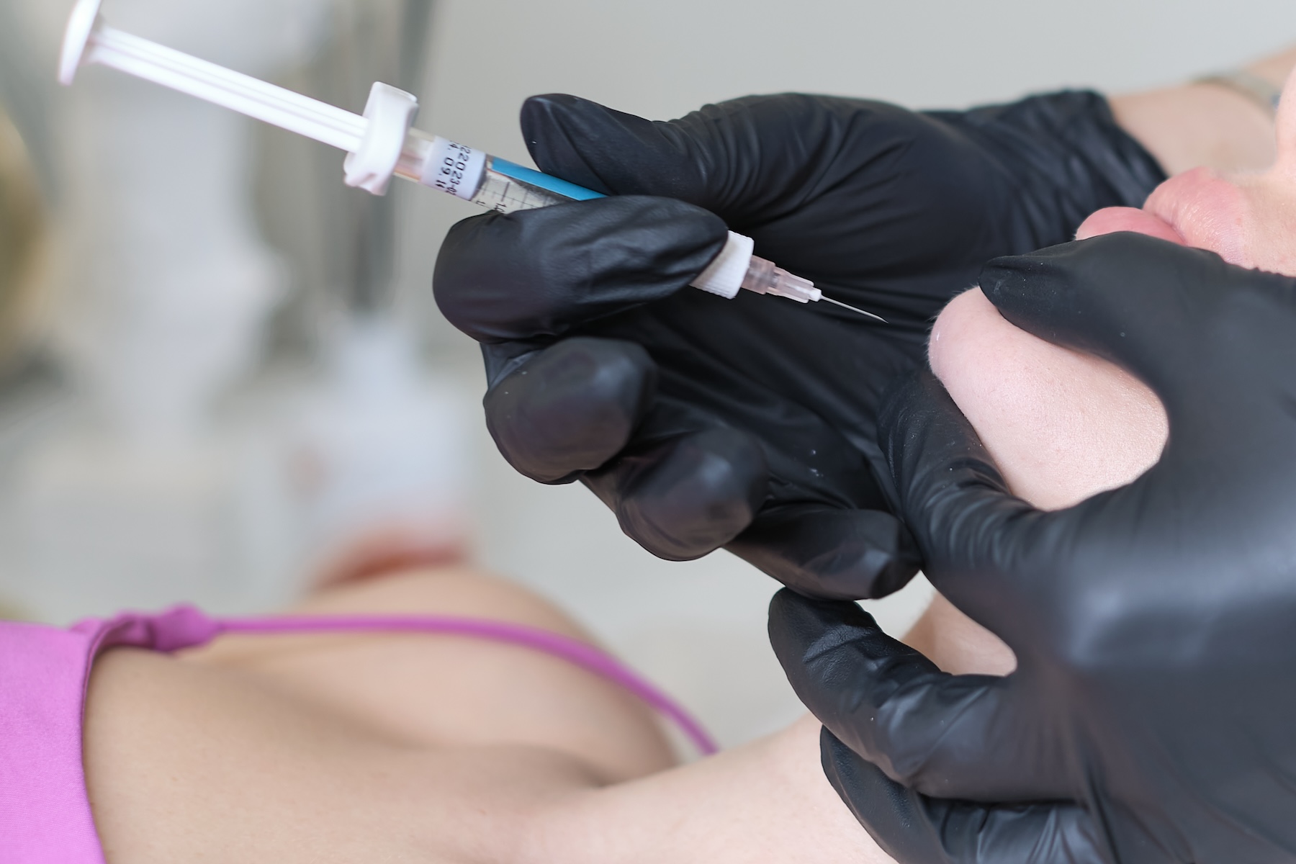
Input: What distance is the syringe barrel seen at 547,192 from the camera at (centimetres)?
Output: 26.8
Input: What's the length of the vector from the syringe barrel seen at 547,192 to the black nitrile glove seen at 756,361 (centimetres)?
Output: 6.6
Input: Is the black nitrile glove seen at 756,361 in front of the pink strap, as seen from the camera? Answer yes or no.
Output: Yes.
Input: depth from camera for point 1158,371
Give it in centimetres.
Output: 23.4
